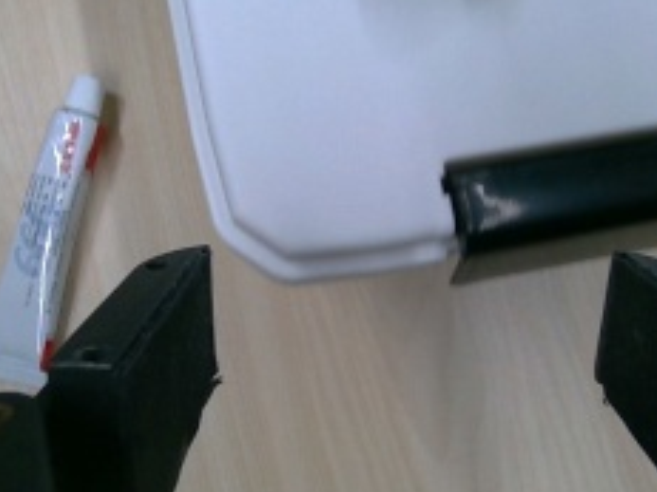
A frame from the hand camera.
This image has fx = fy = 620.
the white lid at column 541, row 58 distance from the tube at column 41, row 248 = 212 mm.
farther target (the white lid at column 541, row 58, the point at column 285, row 442) = The point at column 285, row 442.
the tube at column 41, row 248 distance from viewpoint = 262 mm.
which farther the point at column 339, row 422 or the point at column 433, row 1 = The point at column 339, row 422.
the point at column 237, row 194 distance from viewpoint = 139 mm.
